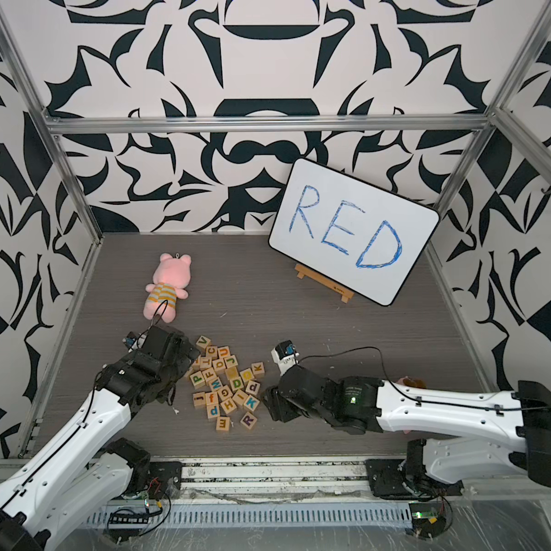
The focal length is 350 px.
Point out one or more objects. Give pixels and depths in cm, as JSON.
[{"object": "wooden block brown E", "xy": [222, 423], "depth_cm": 80.9}, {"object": "wooden block purple R", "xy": [248, 420], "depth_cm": 81.1}, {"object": "whiteboard with RED text", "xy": [368, 239], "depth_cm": 95.8}, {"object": "small wooden easel", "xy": [346, 293], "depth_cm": 101.9}, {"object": "wooden block green V", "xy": [203, 342], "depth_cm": 93.7}, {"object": "wooden block green P", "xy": [197, 379], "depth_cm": 87.4}]
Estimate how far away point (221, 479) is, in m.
0.77
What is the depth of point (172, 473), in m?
0.76
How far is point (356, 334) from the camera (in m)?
0.99
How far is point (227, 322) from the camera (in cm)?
101.3
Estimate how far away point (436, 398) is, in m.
0.50
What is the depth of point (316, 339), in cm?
97.4
